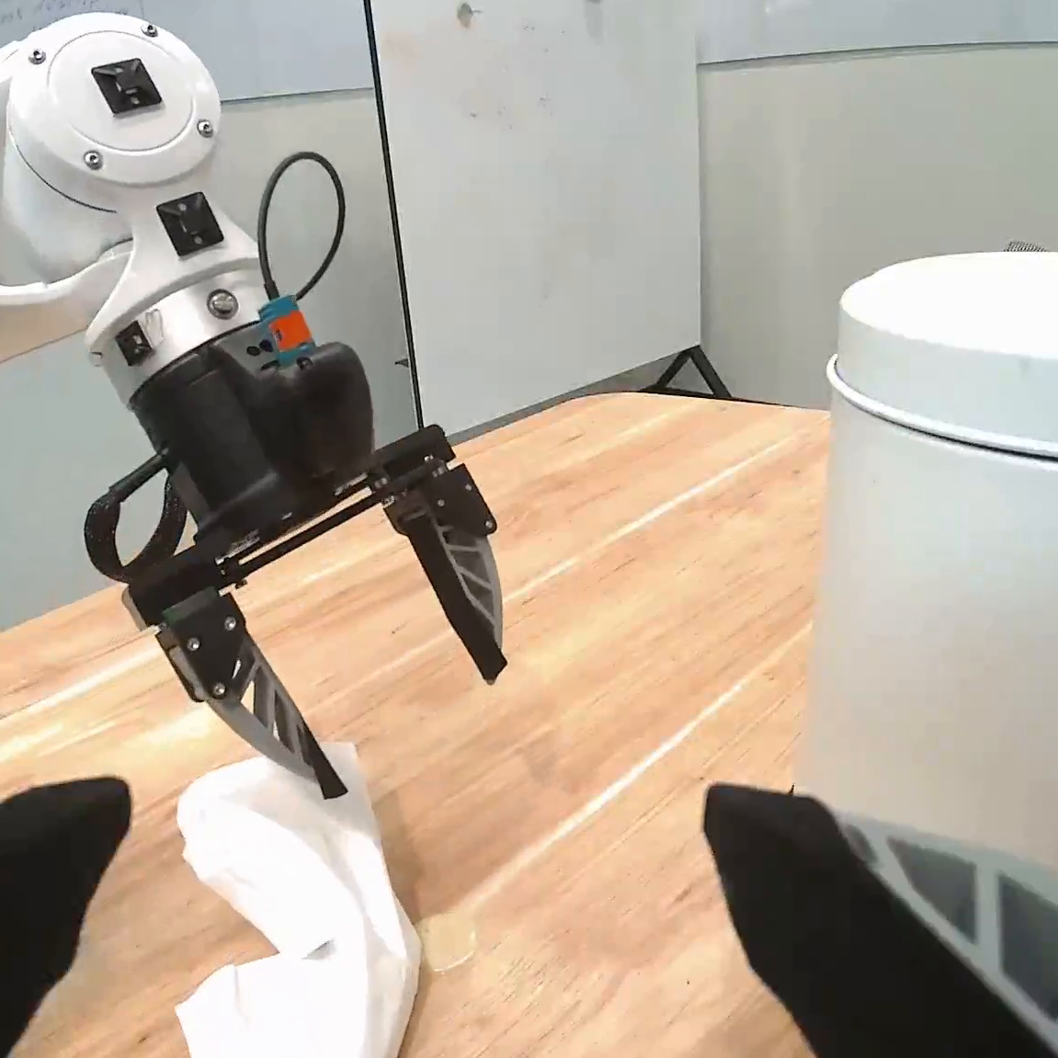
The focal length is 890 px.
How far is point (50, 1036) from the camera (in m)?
0.37
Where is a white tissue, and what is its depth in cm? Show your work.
Location: (298, 1027)
Endpoints: (183, 1031), (419, 960)
Apparent size = √((419 - 183)² + (1031 - 960)²) = 246 px
Actual size ≈ 10.7 cm
Depth = focal length × actual size / apparent size = 890 × 10.7 / 246 = 38.7 cm
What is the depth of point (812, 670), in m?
0.37
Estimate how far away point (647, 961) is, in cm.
37.5
